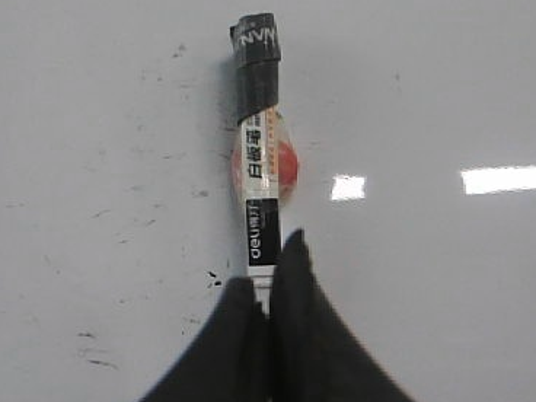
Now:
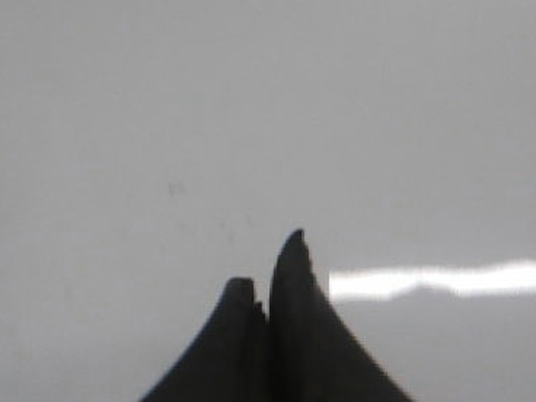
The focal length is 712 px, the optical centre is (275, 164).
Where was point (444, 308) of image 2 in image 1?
out of view
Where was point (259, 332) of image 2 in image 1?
on the gripper
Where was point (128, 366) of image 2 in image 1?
[101, 60]
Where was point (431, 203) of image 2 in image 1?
out of view
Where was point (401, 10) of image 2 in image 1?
out of view
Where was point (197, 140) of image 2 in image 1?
out of view
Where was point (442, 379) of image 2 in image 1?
[456, 71]
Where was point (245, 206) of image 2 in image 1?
out of view
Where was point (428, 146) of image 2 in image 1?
out of view
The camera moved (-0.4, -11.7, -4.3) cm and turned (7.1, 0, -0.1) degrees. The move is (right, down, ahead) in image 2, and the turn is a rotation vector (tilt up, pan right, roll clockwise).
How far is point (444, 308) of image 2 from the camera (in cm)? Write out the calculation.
In image 1: out of view, so can't triangulate
Depth ≈ 39.2 cm
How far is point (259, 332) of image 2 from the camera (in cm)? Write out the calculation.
In image 1: it moves with the camera, so can't triangulate
Depth ≈ 11.5 cm
